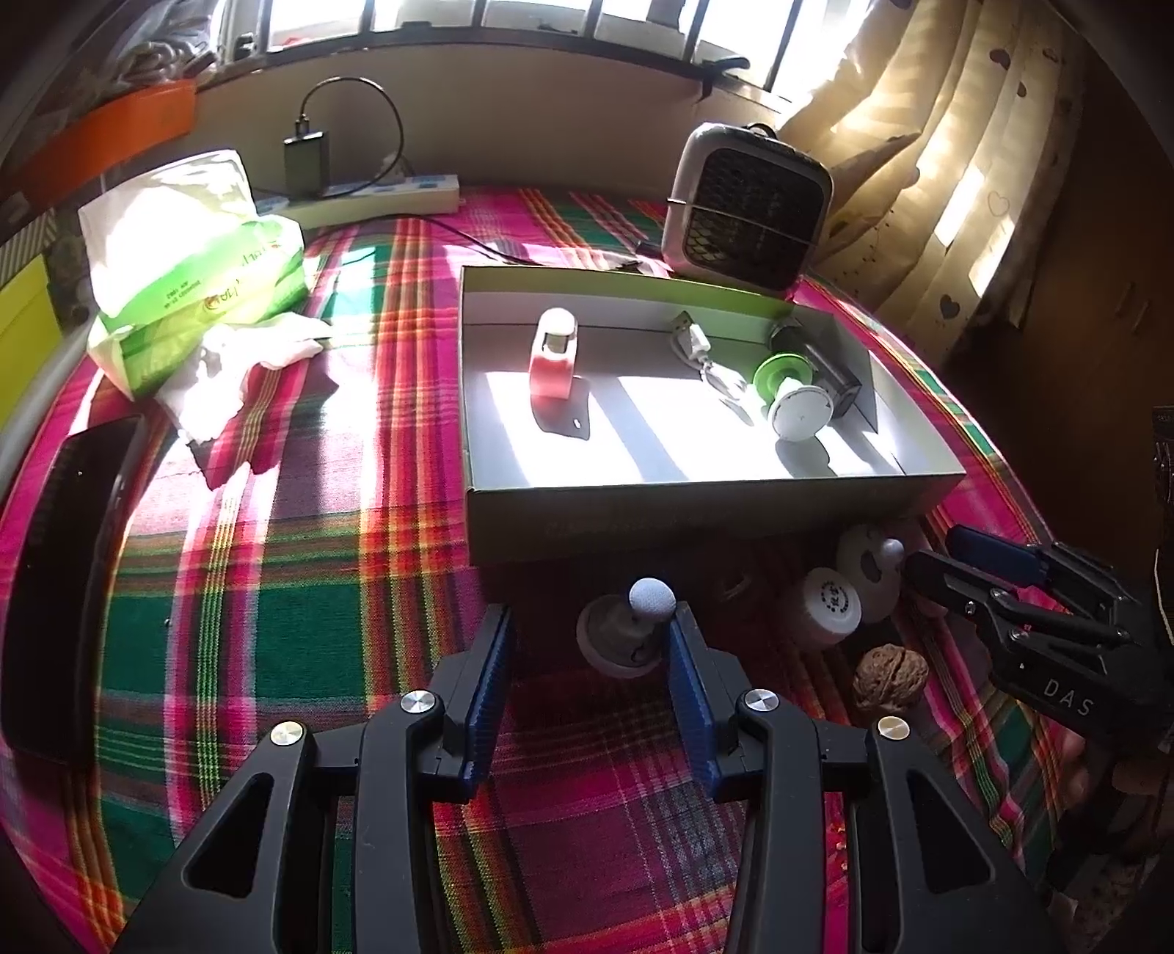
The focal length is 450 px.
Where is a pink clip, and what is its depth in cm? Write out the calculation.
Location: (556, 339)
Endpoints: (531, 350), (575, 355)
Span in the image = √((575 - 531)² + (355 - 350)²) = 44 px
True span ≈ 1.8 cm
Distance = focal length × true span / span in the image = 450 × 1.8 / 44 = 18.4 cm
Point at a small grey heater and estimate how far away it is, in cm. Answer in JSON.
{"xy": [748, 203], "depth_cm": 26.2}
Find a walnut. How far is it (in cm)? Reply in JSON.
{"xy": [890, 677], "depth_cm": 11.3}
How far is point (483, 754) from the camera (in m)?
0.075
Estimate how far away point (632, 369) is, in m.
0.220
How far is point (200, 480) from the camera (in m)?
0.135
